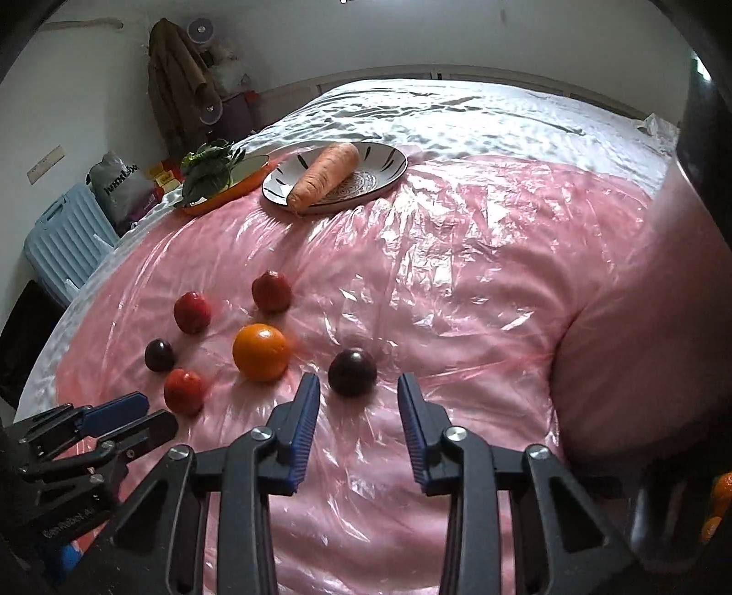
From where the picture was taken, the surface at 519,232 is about 20.6 centimeters away.
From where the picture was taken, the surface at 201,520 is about 5.2 centimeters away.
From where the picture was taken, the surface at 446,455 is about 7.2 centimeters away.
